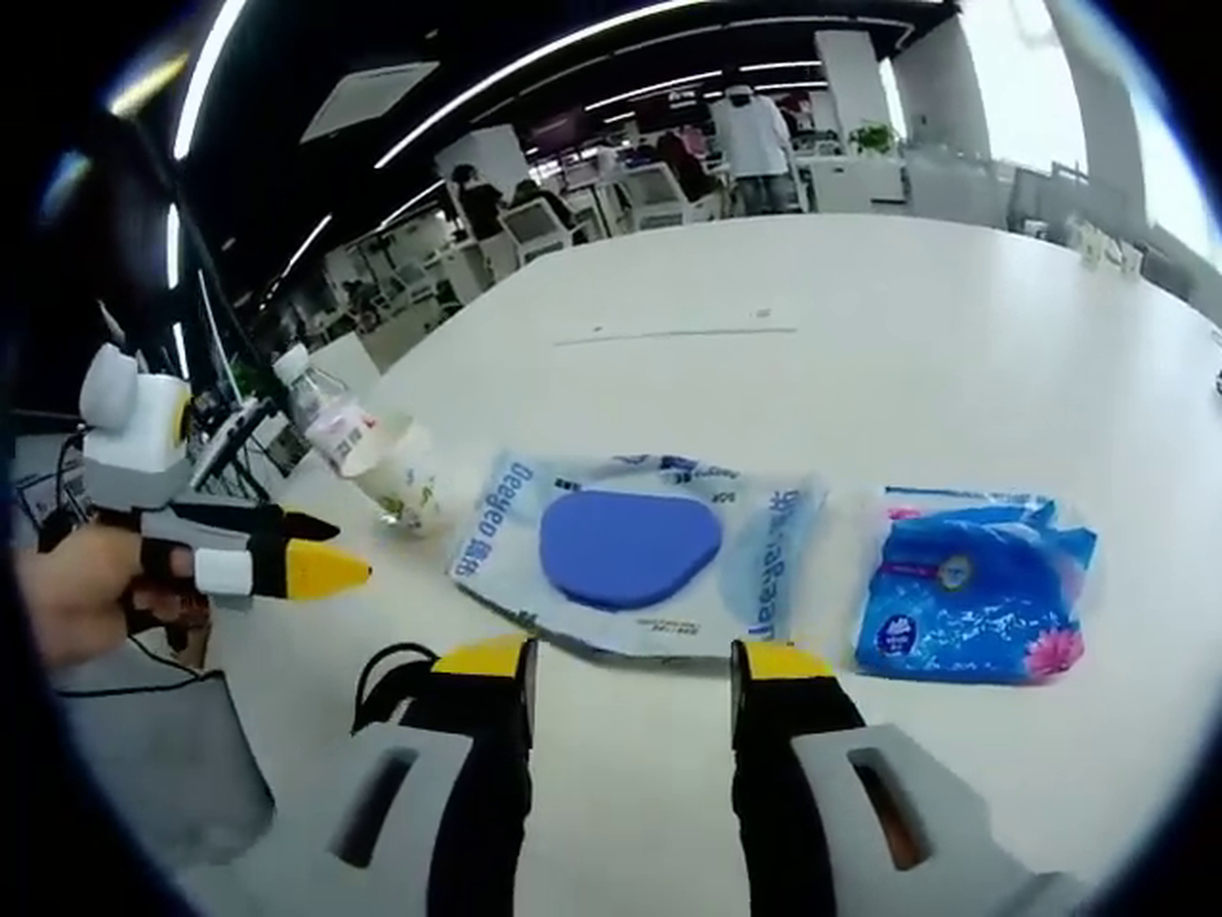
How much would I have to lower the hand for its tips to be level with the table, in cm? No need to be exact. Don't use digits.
six centimetres
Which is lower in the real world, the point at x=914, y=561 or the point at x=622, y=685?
the point at x=622, y=685
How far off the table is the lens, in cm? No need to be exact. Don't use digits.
eighteen centimetres
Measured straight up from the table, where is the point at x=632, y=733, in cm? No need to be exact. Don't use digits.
zero centimetres
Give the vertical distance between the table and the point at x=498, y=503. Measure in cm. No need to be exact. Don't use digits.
two centimetres
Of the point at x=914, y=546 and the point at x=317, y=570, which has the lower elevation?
the point at x=914, y=546
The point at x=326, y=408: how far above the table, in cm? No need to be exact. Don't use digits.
twelve centimetres
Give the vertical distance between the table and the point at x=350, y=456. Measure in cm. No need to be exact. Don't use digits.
eight centimetres
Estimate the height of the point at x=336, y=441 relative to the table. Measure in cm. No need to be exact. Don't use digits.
ten centimetres
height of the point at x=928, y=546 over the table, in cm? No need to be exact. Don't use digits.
three centimetres
